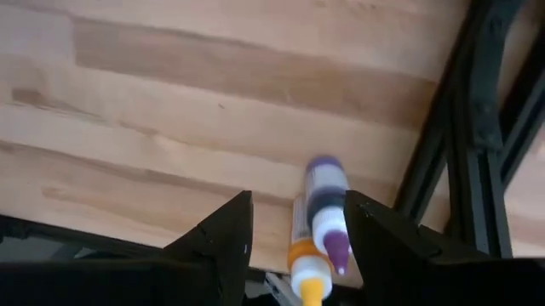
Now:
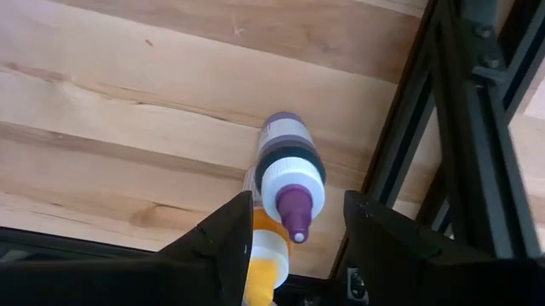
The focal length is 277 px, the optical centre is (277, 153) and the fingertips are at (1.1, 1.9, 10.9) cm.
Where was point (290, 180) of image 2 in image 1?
[334, 226]
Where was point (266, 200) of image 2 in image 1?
[316, 237]
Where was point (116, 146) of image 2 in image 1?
[193, 180]
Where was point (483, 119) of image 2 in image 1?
[481, 179]
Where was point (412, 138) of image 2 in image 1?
[430, 181]
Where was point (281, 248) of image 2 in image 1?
[326, 271]
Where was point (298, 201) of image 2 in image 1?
[340, 244]
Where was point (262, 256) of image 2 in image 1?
[313, 276]
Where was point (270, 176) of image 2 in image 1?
[318, 218]
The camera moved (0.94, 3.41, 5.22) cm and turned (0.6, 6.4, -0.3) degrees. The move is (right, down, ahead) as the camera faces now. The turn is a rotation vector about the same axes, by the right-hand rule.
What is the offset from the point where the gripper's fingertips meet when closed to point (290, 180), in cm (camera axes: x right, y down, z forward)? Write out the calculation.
Match in image 1: (334, 226)
Lens distortion: small
With the camera's turn undone = (334, 226) rotated by (-0.6, -6.4, 0.3) degrees = (302, 228)
Parallax in y = 228 - 180 = 48 px
Pixels from centre = 228 - 153 = 75 px
Depth = (focal length × move down - pixels from centre × move ahead) / parallax = (277 × 3.41 - 75 × 5.22) / 48 = (944.57 - 391.5) / 48 = 553.07 / 48 = 11.5 cm
Right of the camera = (x - centre x) × depth / focal length = (290 - 277) × 11.5 / 277 = 0.5 cm
Down from the camera = (y - centre y) × depth / focal length = (180 - 153) × 11.5 / 277 = 1.1 cm
Offset = (right, down, depth) - fingertips = (0.5, 1.1, 11.5) - (1.1, 1.9, 10.9) = (-0.6, -0.8, 0.6) cm
Would the fingertips close on that exact spot? maybe
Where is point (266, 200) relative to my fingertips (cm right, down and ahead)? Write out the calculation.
Match in image 1: (316, 237)
Lens distortion: small
With the camera's turn undone = (316, 237) rotated by (-0.6, -6.4, 0.3) degrees = (284, 240)
Parallax in y = 240 - 200 = 40 px
Pixels from centre = 240 - 153 = 87 px
Depth = (focal length × move down - pixels from centre × move ahead) / parallax = (277 × 3.41 - 87 × 5.22) / 40 = (944.57 - 454.14) / 40 = 490.43 / 40 = 12.3 cm
Right of the camera = (x - centre x) × depth / focal length = (266 - 277) × 12.3 / 277 = -0.5 cm
Down from the camera = (y - centre y) × depth / focal length = (200 - 153) × 12.3 / 277 = 2.1 cm
Offset = (right, down, depth) - fingertips = (-0.5, 2.1, 12.3) - (1.1, 1.9, 10.9) = (-1.6, 0.2, 1.4) cm
Would the fingertips close on that exact spot? maybe
